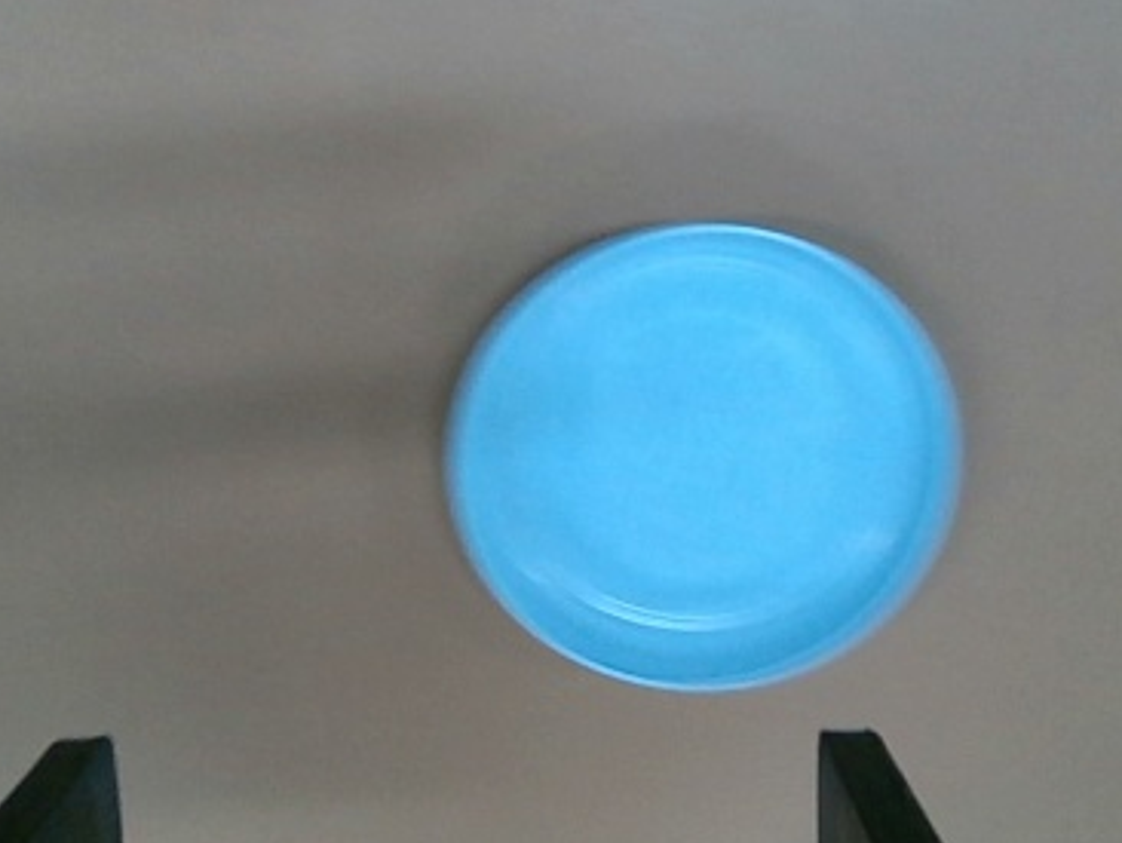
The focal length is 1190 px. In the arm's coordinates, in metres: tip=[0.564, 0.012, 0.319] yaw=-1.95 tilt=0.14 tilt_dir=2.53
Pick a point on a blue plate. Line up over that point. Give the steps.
Blue plate: pixel (706, 439)
Going straight down, the gripper lands at: (536, 273)
Gap right in the image ≈ 0.070 m
Gap up in the image ≈ -0.069 m
Image right, in the arm's axes = (cos(yaw), sin(yaw)) = (cos(-1.95), sin(-1.95)) = (-0.370, -0.929)
Image up, in the arm's axes = (-sin(yaw), cos(yaw)) = (0.929, -0.370)
Move = gap right × image right + gap up × image up = 0.070 × (-0.370, -0.929) + (-0.069) × (0.929, -0.370) = (-0.090, -0.040) m
Goal = tip + move = (0.564, 0.012) + (-0.090, -0.040) = (0.474, -0.028) m
Distance to move = √((-0.090)² + (-0.040)²) = 0.098 m
Lined up already (within 0.02 m)? 0.098 ≥ 0.02, so no
